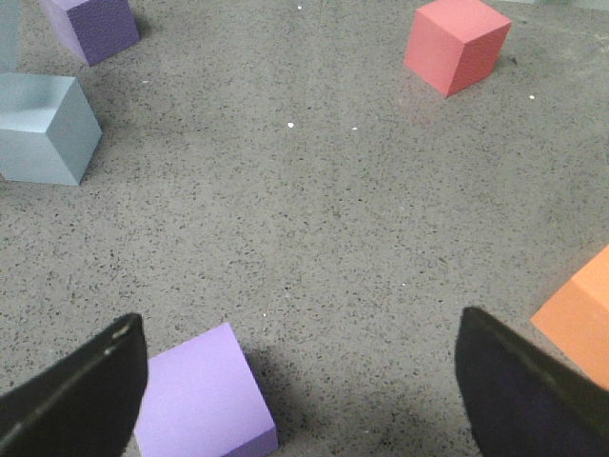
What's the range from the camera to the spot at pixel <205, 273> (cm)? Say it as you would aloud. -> thirty-four centimetres
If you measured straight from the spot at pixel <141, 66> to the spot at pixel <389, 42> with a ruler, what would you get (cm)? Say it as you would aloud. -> twenty-six centimetres
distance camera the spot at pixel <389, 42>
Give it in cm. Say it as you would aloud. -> fifty centimetres
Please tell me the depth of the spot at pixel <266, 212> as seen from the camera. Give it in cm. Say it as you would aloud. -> thirty-seven centimetres
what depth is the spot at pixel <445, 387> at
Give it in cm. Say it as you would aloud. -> thirty centimetres
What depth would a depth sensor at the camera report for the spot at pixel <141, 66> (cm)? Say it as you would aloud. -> forty-seven centimetres
